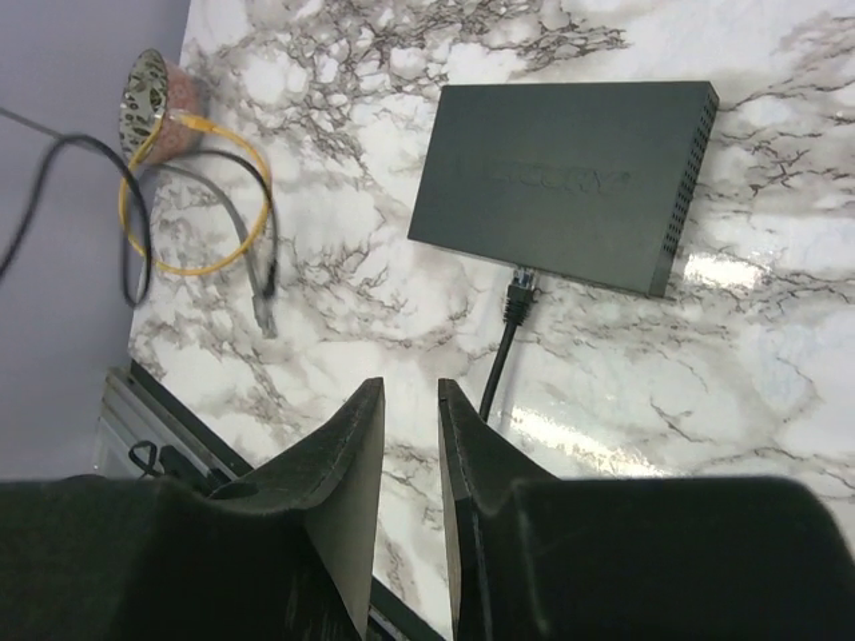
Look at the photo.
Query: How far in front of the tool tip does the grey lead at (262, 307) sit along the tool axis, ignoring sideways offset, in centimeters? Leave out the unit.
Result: 24.3
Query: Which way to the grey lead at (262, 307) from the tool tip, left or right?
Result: left
